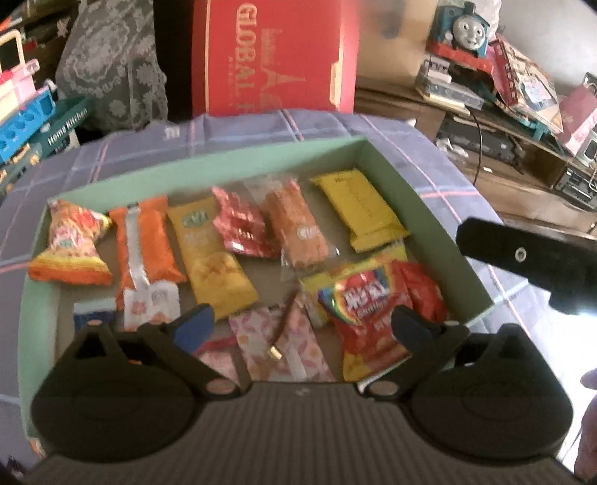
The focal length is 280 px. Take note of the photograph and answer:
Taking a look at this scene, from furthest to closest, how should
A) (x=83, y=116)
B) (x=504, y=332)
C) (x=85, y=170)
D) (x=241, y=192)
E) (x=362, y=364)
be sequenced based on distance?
(x=83, y=116), (x=85, y=170), (x=241, y=192), (x=362, y=364), (x=504, y=332)

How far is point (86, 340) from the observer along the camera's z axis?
0.217 feet

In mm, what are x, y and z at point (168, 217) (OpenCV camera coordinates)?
(-132, -21, 253)

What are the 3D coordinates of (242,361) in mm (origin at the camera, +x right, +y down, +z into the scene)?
(-43, 89, 186)

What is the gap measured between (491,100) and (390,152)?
1.712 ft

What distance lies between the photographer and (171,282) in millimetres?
202

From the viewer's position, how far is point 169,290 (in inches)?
7.66

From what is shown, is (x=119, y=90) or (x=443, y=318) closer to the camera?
(x=443, y=318)

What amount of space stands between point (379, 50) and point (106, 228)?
25.65 inches

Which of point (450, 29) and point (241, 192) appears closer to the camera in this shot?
point (241, 192)

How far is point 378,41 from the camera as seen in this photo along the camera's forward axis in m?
0.509

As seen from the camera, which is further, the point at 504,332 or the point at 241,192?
the point at 241,192

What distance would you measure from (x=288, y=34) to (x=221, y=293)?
488 mm

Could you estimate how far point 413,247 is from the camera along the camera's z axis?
26.6 cm

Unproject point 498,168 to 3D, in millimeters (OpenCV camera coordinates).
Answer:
(698, -250, 775)

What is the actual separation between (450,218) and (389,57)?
0.470 m

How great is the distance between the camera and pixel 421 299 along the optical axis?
21.0cm

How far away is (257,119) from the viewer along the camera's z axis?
41.3cm

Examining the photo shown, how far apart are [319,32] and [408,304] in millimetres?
507

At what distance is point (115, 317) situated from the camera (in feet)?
0.620

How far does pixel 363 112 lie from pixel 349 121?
216mm

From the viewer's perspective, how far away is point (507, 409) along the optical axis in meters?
0.041

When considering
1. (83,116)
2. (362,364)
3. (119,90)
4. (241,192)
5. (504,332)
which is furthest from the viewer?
(119,90)
